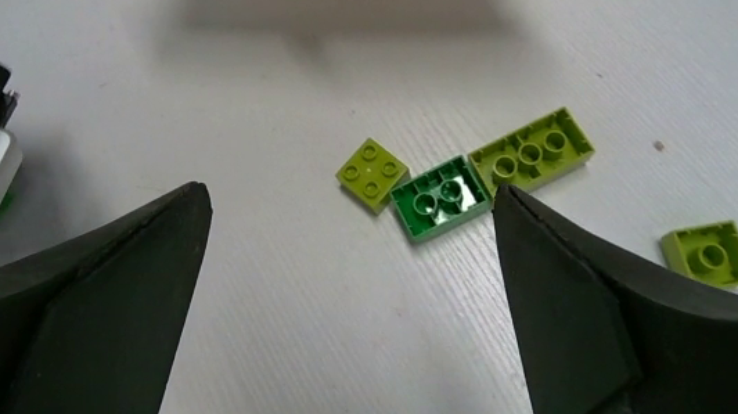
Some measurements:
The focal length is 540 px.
Q1. Euclidean distance to the gripper's fingertips: which is smaller, that of the long yellow-green lego located at (533, 150) or that of the green lego located at (443, 198)? Name the object.
A1. The green lego

Q2. which direction does the long yellow-green lego located at (533, 150) need to be dragged to reach the yellow-green square lego located at (374, 175), right or left?
A2. Left

